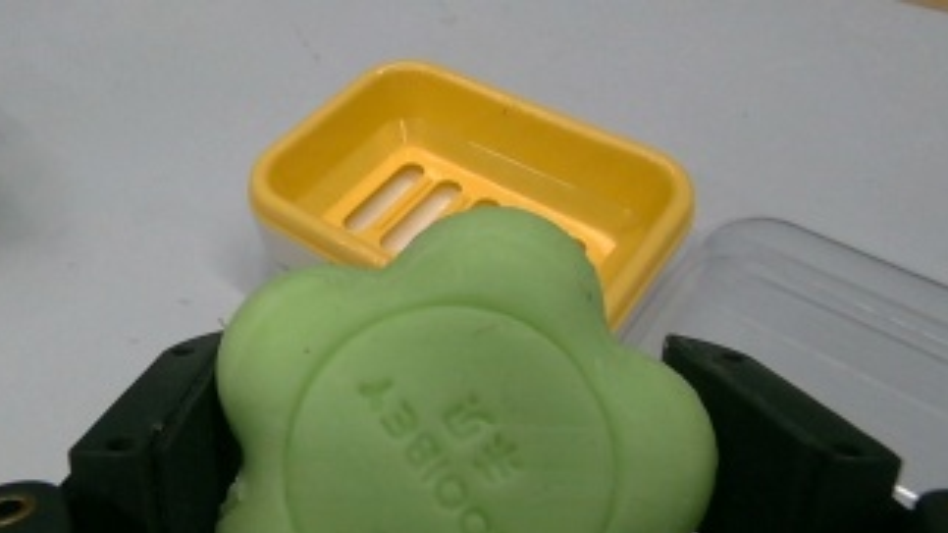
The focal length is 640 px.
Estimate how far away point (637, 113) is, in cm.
27.2
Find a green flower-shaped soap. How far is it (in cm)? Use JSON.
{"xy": [478, 449], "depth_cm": 6.7}
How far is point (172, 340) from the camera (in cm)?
22.3
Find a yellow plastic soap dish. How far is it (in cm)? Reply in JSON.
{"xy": [422, 145], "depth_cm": 25.3}
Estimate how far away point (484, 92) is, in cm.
22.9
